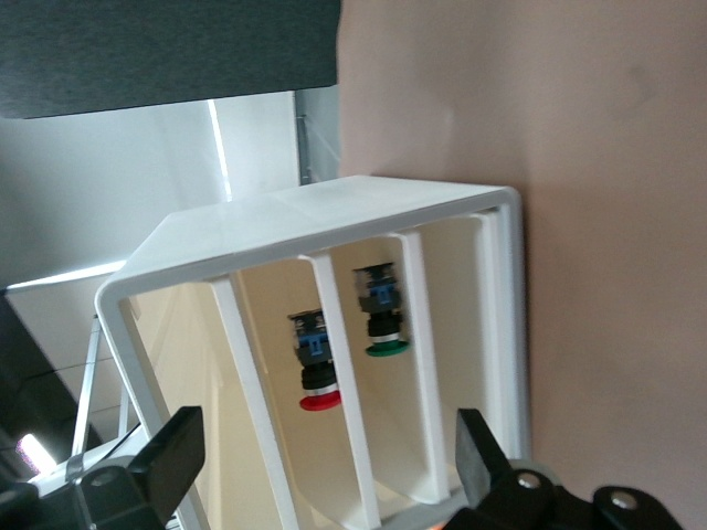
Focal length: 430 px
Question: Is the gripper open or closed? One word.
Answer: Open

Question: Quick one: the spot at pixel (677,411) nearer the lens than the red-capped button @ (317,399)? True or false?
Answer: True.

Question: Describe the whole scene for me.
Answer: The view is tilted sideways and shows a white divided container against a plain pinkish-tan surface. Two push-button switches, one with a red cap and one with a green cap, sit in separate compartments. Black gripper fingers show at the bottom, with bright strip lights and a dark grey panel in the background.

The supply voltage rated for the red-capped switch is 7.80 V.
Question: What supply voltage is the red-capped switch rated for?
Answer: The red-capped switch is rated for 7.80 V.

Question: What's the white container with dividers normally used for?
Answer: Sorting and storing small items

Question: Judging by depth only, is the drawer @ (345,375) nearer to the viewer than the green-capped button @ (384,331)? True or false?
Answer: True.

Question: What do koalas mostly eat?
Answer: Koalas mostly eat eucalyptus leaves.

